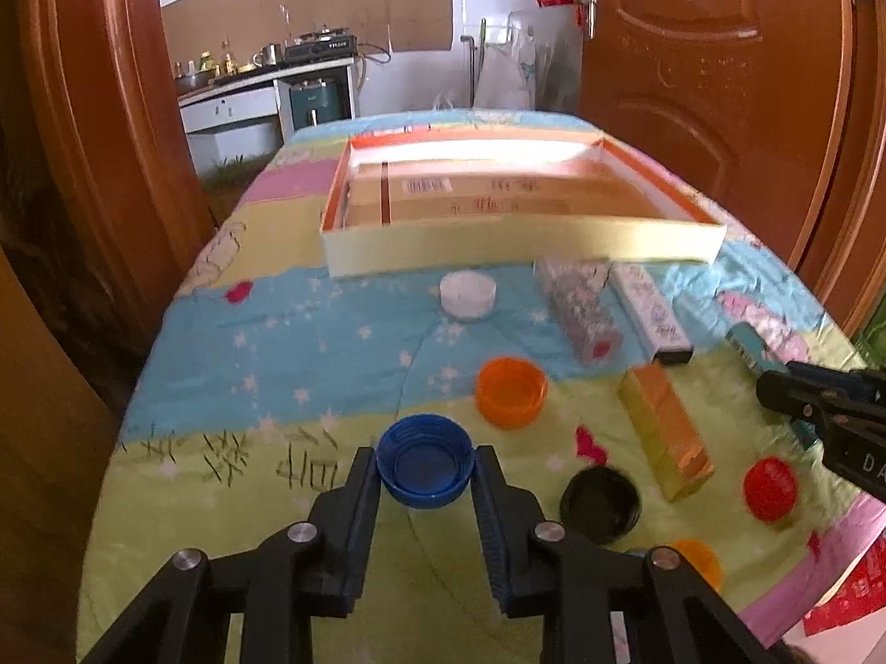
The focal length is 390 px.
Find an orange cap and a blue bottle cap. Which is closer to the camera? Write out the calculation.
Orange cap: pixel (510, 385), depth ≈ 16.6 cm
Blue bottle cap: pixel (425, 453), depth ≈ 11.8 cm
Comparison: 11.8 < 16.6
Answer: blue bottle cap
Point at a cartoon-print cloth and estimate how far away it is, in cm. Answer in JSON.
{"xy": [278, 368], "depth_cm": 18.5}
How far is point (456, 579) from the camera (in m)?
0.12
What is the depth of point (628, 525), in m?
0.12
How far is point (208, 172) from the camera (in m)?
1.61
